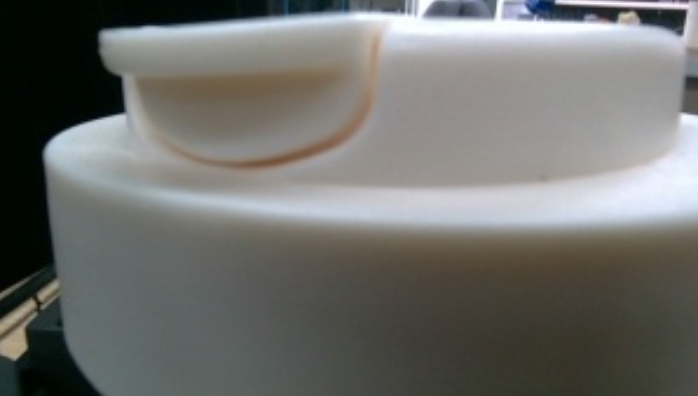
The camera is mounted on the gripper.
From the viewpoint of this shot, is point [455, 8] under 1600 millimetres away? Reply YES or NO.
NO
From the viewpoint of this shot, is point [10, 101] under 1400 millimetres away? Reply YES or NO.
YES
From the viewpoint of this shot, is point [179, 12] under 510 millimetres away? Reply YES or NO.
NO
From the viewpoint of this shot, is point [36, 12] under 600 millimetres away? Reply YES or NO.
NO
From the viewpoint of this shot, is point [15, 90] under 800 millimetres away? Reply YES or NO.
NO
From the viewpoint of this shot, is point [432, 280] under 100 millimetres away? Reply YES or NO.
YES
